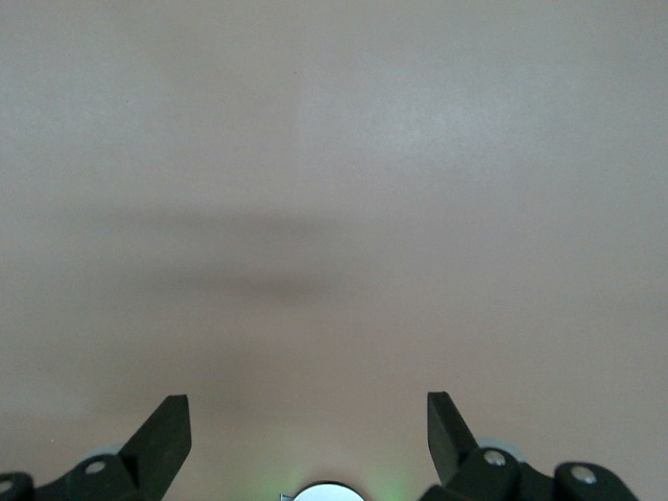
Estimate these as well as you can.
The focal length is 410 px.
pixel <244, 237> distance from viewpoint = 61.5 cm.
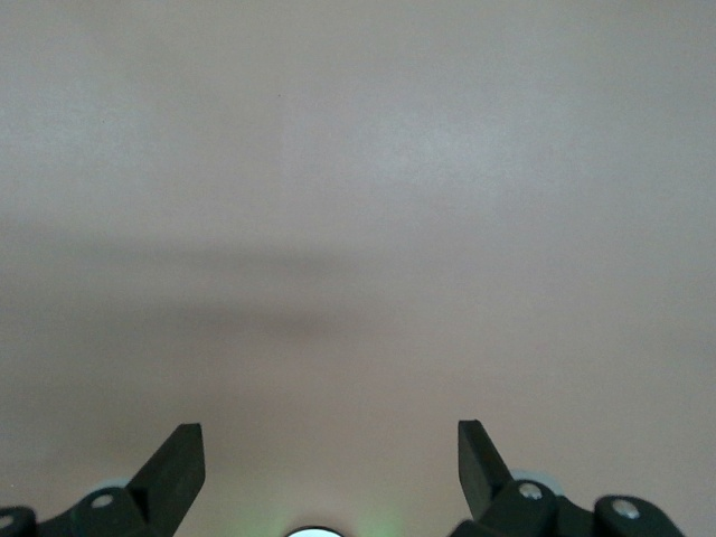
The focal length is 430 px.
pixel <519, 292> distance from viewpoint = 62.4 cm.
